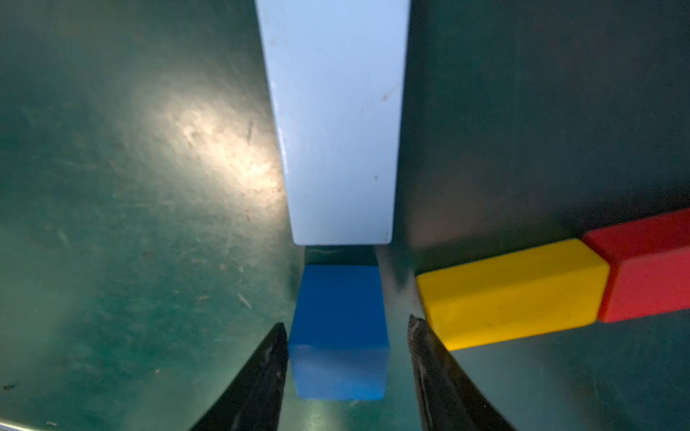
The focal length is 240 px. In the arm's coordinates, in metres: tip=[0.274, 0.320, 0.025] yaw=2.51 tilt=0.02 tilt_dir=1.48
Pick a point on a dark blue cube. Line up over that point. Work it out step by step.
Dark blue cube: pixel (337, 329)
Going straight down, the gripper lands at: (355, 350)
Gap right in the picture ≈ -0.007 m
Gap up in the picture ≈ 0.025 m
Picture right, in the arm's axes = (cos(yaw), sin(yaw)) = (cos(2.51), sin(2.51)) = (-0.807, 0.590)
Picture up, in the arm's axes = (-sin(yaw), cos(yaw)) = (-0.590, -0.807)
Move = gap right × picture right + gap up × picture up = -0.007 × (-0.807, 0.590) + 0.025 × (-0.590, -0.807) = (-0.009, -0.024) m
Target = tip + move = (0.274, 0.320) + (-0.009, -0.024) = (0.265, 0.296) m
Length of the move = √((-0.009)² + (-0.024)²) = 0.026 m
Lined up already (within 0.02 m)? 0.026 ≥ 0.02, so no
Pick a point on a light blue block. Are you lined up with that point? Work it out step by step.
Light blue block: pixel (335, 123)
Going straight down, the gripper lands at: (355, 350)
Gap right in the picture ≈ -0.008 m
Gap up in the picture ≈ 0.080 m
Picture right, in the arm's axes = (cos(yaw), sin(yaw)) = (cos(2.51), sin(2.51)) = (-0.807, 0.590)
Picture up, in the arm's axes = (-sin(yaw), cos(yaw)) = (-0.590, -0.807)
Move = gap right × picture right + gap up × picture up = -0.008 × (-0.807, 0.590) + 0.080 × (-0.590, -0.807) = (-0.041, -0.069) m
Target = tip + move = (0.274, 0.320) + (-0.041, -0.069) = (0.233, 0.251) m
Length of the move = √((-0.041)² + (-0.069)²) = 0.080 m
Lined up (within 0.02 m)? 0.080 ≥ 0.02, so no
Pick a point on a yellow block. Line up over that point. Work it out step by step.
Yellow block: pixel (511, 294)
Going straight down, the gripper lands at: (355, 350)
Gap right in the picture ≈ 0.051 m
Gap up in the picture ≈ 0.029 m
Picture right, in the arm's axes = (cos(yaw), sin(yaw)) = (cos(2.51), sin(2.51)) = (-0.807, 0.590)
Picture up, in the arm's axes = (-sin(yaw), cos(yaw)) = (-0.590, -0.807)
Move = gap right × picture right + gap up × picture up = 0.051 × (-0.807, 0.590) + 0.029 × (-0.590, -0.807) = (-0.058, 0.007) m
Target = tip + move = (0.274, 0.320) + (-0.058, 0.007) = (0.216, 0.327) m
Length of the move = √((-0.058)² + 0.007²) = 0.058 m
Lined up already (within 0.02 m)? 0.058 ≥ 0.02, so no
